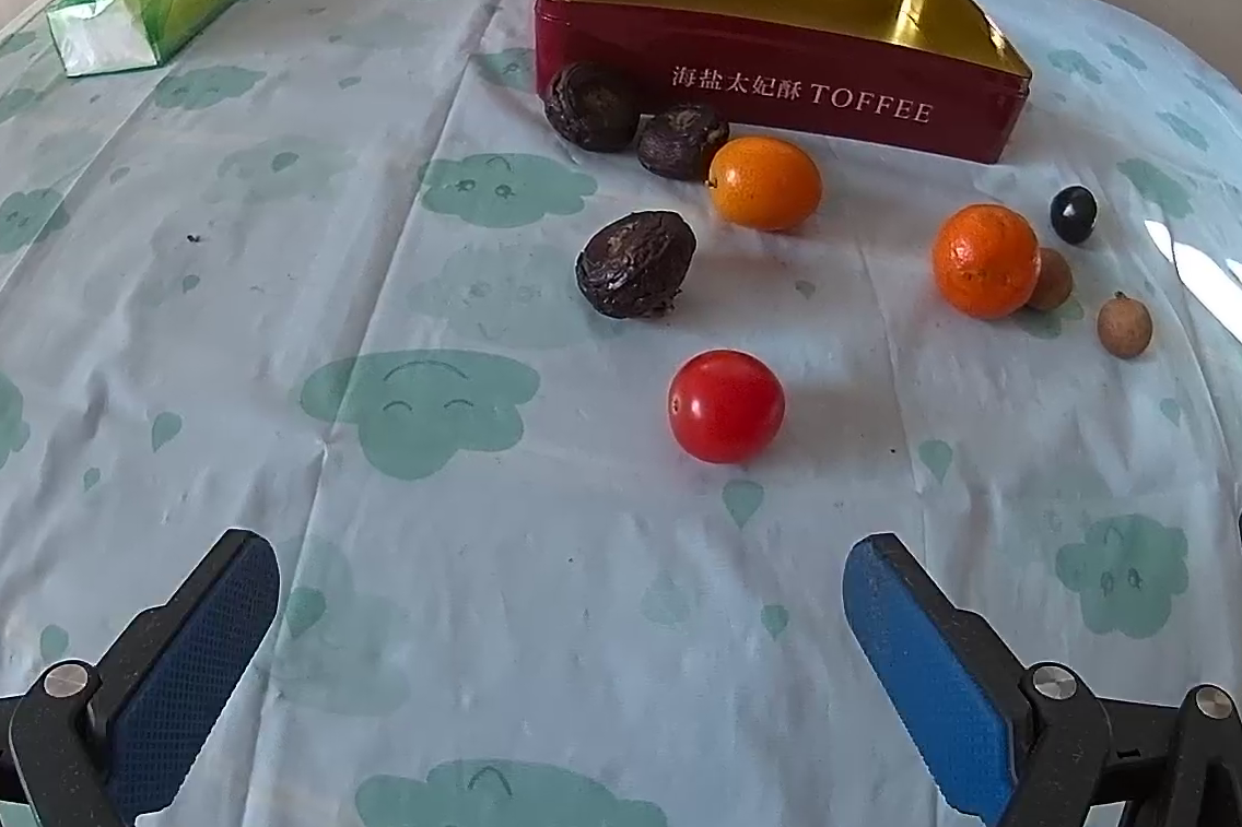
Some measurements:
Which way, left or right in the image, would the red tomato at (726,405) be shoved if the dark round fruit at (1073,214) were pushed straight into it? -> left
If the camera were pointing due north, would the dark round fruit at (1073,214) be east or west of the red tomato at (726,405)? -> east
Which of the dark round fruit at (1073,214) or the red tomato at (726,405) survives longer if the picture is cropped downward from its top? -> the red tomato
